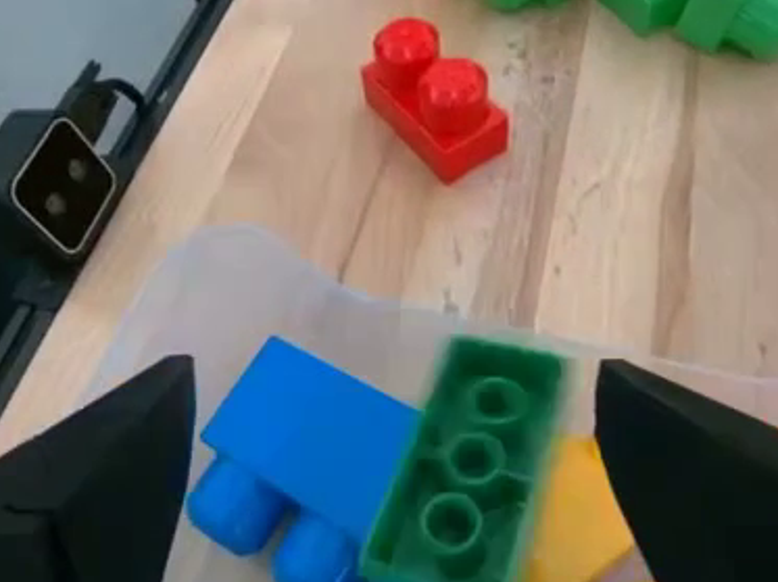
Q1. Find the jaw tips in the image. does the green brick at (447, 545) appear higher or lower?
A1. Lower

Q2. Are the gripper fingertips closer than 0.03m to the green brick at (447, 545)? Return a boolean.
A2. False

